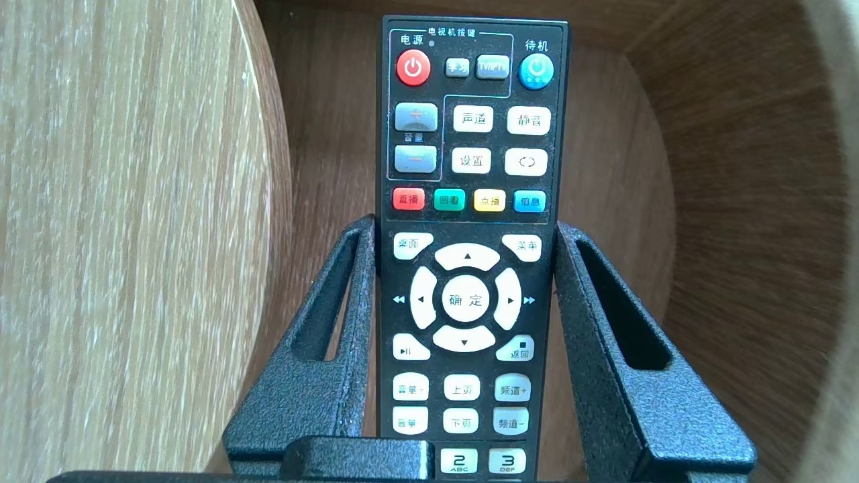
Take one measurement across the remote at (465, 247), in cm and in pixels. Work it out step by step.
Real span: about 4.5 cm
Edges: (376, 242), (551, 253)
Span in the image = sqrt((551 - 376)^2 + (253 - 242)^2) = 175 px
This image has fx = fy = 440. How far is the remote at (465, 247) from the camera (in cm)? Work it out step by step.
Distance = focal length * real span / span in the image = 440 * 4.5 / 175 = 11.3 cm
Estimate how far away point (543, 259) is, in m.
0.11
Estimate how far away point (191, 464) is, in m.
0.15
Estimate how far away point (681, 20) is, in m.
0.18
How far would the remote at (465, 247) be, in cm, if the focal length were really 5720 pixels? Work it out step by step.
Distance = focal length * real span / span in the image = 5720 * 4.5 / 175 = 147.1 cm
